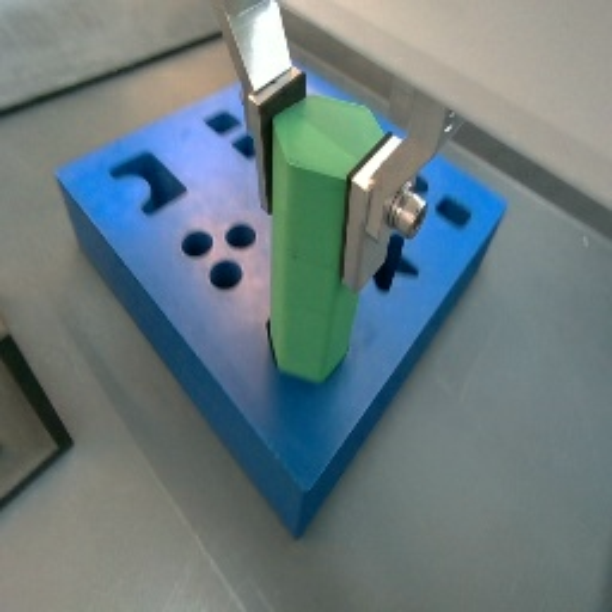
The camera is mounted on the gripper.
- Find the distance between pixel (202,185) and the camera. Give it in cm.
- 25.4cm
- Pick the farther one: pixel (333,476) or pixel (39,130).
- pixel (39,130)
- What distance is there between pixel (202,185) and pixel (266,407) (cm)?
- 13.6cm
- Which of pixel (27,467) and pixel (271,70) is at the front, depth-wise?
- pixel (271,70)
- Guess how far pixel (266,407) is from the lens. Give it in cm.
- 17.4cm
